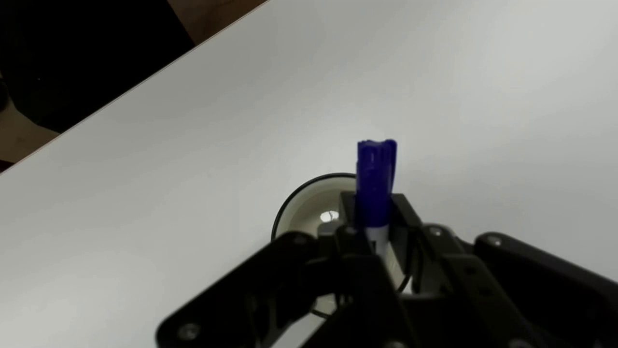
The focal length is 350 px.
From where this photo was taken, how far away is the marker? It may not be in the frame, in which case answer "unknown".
The depth is 15.2 cm.
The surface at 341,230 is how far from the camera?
That's 12.8 cm.
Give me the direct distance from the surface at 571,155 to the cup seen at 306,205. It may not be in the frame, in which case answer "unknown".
It comes to 26.4 cm.
